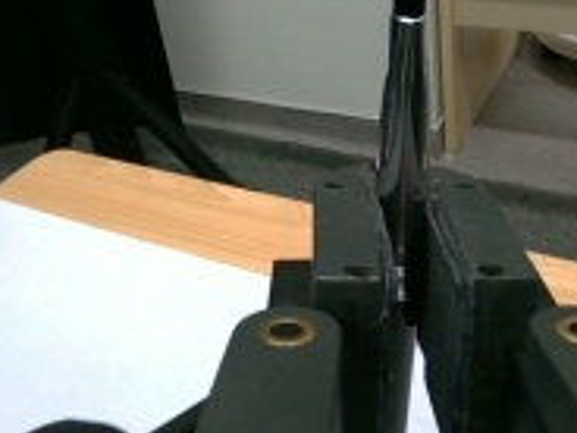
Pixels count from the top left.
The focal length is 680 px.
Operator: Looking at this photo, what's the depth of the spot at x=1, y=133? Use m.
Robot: 1.431 m
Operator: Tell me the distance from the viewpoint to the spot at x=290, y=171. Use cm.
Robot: 160.2 cm
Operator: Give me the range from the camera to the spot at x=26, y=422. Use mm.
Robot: 373 mm
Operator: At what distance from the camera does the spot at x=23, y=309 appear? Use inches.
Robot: 17.5 in
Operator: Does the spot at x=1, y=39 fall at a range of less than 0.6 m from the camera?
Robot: no
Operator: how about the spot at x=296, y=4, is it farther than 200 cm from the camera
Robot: no
